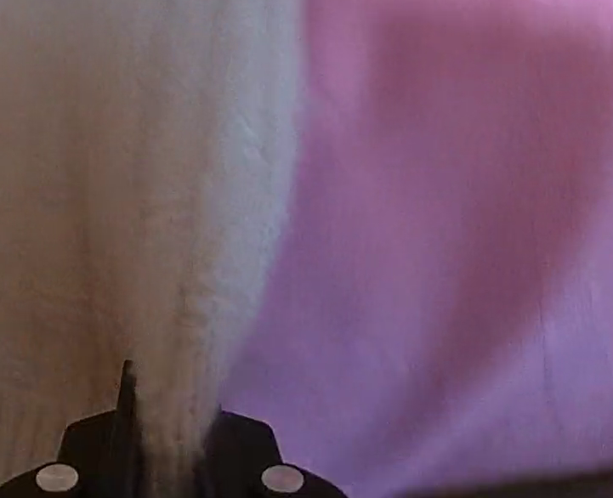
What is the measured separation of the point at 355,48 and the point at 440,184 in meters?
0.046

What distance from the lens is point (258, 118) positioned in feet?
0.431

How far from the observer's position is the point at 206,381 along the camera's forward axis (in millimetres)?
97

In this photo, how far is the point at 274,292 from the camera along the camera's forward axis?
12.6 centimetres

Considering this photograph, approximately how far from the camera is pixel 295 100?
0.449 feet

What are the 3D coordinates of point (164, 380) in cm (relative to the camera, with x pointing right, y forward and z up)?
(-2.7, 9.5, -2.5)

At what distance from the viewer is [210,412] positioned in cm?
9.2

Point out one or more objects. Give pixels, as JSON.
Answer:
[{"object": "pink cloth", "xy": [543, 126]}, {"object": "white knit garment", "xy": [25, 126]}]

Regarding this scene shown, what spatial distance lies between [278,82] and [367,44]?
0.029 metres

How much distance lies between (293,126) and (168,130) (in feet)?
0.107

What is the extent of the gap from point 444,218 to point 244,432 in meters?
0.071

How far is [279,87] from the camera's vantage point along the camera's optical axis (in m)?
0.136

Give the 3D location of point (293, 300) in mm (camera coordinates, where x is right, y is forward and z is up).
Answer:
(-3, 127, -12)

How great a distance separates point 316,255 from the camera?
130mm

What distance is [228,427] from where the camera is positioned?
88 mm
